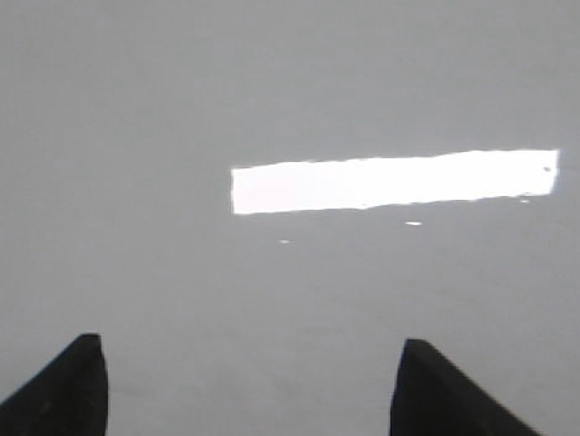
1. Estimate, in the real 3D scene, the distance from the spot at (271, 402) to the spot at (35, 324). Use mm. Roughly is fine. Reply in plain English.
Measured in 3D, the distance from the spot at (271, 402) to the spot at (35, 324) is 79 mm.
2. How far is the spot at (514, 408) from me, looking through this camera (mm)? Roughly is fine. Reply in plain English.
In this image, the depth of the spot at (514, 408) is roughly 209 mm.
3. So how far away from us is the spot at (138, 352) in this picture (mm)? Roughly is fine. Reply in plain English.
Along the camera's viewing axis, the spot at (138, 352) is 197 mm out.
